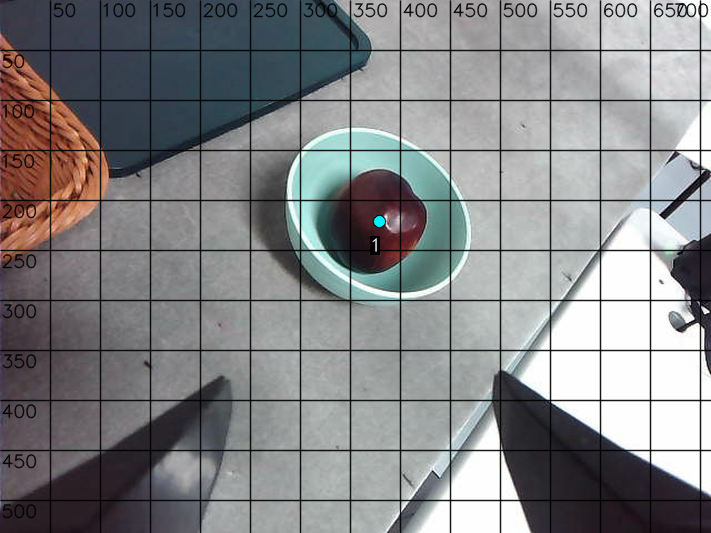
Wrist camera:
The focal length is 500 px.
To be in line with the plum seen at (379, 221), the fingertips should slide 0.8 centimetres to the right.
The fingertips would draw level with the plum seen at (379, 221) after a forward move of 19.2 centimetres.
